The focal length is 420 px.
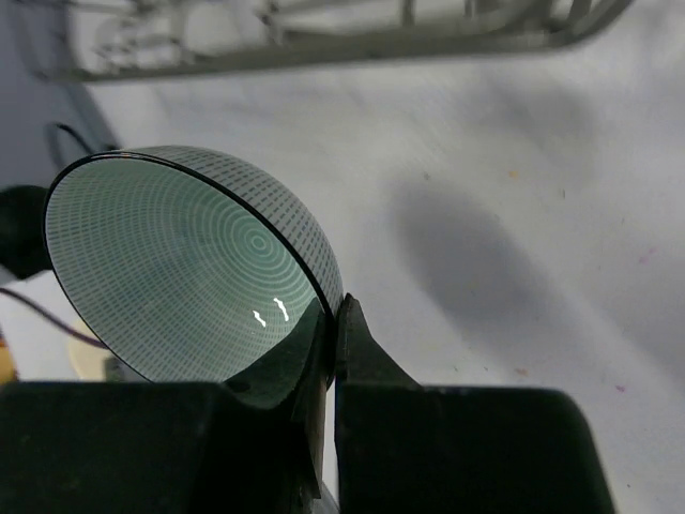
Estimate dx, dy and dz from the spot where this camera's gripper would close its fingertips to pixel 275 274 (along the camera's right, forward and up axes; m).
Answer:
(-0.027, 0.032, 0.010)

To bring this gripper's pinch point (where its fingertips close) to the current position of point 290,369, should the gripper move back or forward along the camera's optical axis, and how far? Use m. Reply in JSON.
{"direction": "back", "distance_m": 0.066}

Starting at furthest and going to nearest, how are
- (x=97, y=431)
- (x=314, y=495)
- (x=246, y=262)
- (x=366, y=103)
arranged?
(x=366, y=103) > (x=246, y=262) > (x=314, y=495) > (x=97, y=431)

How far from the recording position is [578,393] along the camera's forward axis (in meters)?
0.183

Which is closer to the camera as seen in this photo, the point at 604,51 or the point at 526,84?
the point at 604,51

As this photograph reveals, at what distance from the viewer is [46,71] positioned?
0.599 metres

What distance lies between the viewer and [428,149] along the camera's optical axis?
0.204m

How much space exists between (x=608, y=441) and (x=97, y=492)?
208mm

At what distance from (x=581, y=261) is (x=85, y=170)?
0.603 ft

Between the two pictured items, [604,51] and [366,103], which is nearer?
[604,51]

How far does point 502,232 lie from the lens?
0.189 meters

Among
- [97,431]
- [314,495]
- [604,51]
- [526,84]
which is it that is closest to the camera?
[97,431]

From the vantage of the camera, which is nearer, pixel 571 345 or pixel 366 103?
pixel 571 345

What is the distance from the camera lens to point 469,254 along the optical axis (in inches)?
8.04

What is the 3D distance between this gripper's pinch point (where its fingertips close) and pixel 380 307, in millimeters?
113

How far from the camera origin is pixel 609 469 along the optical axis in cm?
18.2

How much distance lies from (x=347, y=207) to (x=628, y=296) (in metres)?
0.152

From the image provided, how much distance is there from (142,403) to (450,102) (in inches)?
7.32

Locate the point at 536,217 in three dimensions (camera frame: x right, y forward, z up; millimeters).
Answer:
(78, 176, 15)

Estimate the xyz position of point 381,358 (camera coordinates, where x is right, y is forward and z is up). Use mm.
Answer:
(7, 91, -22)

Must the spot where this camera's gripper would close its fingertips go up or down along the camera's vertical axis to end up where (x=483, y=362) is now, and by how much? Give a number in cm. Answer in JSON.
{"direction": "down", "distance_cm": 3.7}

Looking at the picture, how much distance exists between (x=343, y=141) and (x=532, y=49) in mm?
113

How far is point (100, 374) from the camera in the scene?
0.617 metres

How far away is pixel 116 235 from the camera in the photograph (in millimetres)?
167

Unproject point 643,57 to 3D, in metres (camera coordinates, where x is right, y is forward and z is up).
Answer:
(0.096, 0.136, 0.064)

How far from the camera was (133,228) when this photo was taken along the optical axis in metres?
0.169

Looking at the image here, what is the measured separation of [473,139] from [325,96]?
0.098 metres
